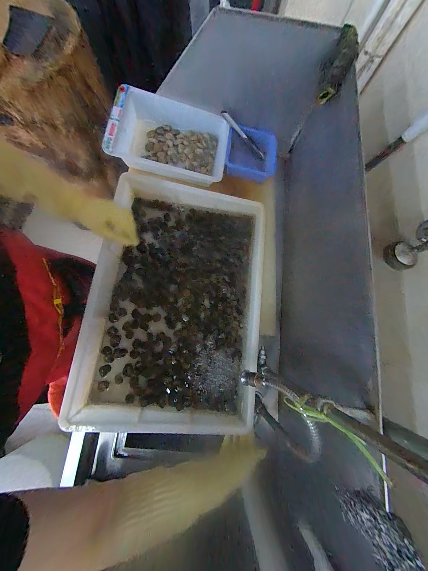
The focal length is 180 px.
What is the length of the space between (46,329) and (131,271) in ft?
0.910

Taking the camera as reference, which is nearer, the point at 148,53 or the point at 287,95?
the point at 287,95

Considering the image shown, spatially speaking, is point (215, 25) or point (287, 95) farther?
point (287, 95)

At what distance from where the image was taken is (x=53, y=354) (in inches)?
10.20

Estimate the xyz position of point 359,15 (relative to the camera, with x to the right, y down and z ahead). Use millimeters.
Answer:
(449, -836, 571)

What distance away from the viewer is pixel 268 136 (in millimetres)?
647

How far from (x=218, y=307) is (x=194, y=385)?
0.211m

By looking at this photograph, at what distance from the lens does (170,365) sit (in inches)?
19.02

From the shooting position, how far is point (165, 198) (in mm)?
553

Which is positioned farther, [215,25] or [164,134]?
[164,134]

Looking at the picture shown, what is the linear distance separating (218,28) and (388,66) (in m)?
0.568

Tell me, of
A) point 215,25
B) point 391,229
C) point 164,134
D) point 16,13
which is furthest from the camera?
point 16,13

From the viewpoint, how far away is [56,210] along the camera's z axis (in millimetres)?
366

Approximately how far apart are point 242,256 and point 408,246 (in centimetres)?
37.7

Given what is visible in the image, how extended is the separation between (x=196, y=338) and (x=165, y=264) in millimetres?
230

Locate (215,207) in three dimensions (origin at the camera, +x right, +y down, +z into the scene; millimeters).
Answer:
(6, -240, 570)

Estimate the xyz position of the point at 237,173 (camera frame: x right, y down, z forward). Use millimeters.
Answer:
(81, -379, 626)

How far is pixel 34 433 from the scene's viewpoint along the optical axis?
1.012m

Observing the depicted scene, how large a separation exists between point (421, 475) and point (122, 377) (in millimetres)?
512

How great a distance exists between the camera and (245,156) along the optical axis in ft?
2.263

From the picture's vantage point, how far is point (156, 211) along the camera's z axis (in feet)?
1.841

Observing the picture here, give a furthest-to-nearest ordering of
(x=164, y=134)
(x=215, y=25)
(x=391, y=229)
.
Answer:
(x=164, y=134), (x=391, y=229), (x=215, y=25)

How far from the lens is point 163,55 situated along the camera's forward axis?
88.6 cm
